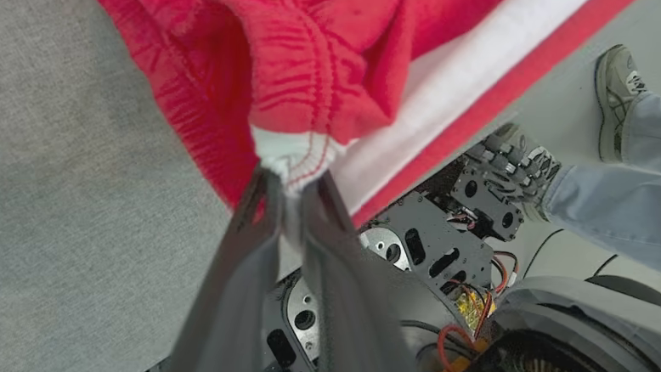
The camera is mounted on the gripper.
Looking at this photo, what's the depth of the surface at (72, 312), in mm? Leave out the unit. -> 191
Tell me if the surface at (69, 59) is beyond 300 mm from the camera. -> no
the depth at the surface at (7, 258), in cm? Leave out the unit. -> 16.4
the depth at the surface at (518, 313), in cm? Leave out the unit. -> 40.2
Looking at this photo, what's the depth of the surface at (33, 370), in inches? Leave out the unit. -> 7.5
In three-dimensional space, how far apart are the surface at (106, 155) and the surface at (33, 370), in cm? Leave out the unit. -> 11.5
